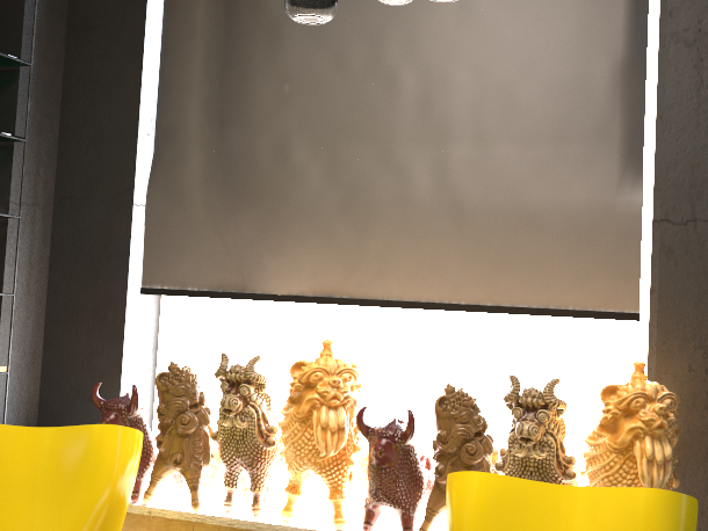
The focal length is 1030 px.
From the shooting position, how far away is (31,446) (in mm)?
3273

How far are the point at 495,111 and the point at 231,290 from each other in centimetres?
137

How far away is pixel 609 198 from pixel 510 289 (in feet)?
1.70

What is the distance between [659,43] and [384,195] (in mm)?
1229

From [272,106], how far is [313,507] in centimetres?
169

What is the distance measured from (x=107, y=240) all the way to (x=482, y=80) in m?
1.86

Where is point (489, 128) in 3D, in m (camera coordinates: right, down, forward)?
(0.54, -0.55, 4.07)

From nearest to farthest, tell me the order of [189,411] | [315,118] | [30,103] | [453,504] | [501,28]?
1. [453,504]
2. [189,411]
3. [501,28]
4. [315,118]
5. [30,103]

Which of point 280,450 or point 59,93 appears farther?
point 59,93

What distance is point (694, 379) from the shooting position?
3.53 metres

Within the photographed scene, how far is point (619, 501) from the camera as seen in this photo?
8.53ft

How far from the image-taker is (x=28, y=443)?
3.27 m

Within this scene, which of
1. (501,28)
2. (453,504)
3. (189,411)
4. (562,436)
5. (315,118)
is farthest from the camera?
(315,118)

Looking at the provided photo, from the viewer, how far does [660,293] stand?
3584 mm

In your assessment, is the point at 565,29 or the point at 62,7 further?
the point at 62,7

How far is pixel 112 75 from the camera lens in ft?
15.6

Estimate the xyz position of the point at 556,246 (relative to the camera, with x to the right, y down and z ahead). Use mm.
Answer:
(782, -75, 3943)

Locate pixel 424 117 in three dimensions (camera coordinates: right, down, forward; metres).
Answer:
(0.29, -0.61, 4.18)

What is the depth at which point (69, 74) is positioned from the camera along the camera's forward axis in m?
4.83

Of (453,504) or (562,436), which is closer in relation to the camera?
(453,504)

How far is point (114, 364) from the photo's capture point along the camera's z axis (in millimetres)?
4654

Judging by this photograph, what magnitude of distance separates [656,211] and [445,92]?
97 cm

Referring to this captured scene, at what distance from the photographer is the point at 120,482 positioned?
3247mm
